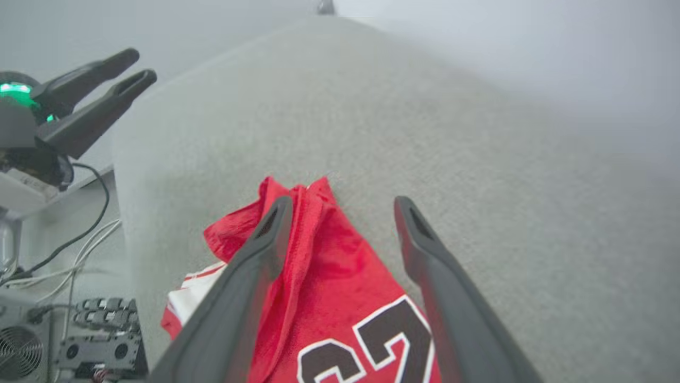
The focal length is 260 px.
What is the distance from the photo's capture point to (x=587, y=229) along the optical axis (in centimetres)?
19.4

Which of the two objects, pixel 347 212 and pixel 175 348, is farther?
pixel 347 212

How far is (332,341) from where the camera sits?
0.583 ft

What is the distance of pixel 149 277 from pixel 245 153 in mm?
156

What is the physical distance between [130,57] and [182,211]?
15.1cm

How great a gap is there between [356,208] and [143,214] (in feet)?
0.806

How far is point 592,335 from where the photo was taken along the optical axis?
0.158 metres

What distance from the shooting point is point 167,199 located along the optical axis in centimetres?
29.2

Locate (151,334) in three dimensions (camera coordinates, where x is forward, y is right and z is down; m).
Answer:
(0.220, -0.163, 0.129)

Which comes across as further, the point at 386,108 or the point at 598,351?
the point at 386,108

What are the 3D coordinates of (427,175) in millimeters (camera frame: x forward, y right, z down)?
(239, 82, -10)

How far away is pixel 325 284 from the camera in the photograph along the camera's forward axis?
0.200 m

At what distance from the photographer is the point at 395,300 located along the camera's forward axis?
18.4 cm

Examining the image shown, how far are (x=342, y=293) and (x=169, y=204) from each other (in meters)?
0.223

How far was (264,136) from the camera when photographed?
301 mm

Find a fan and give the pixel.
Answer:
(20,352)

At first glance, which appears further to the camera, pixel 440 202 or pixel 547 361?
pixel 440 202

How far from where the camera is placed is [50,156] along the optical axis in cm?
17.4
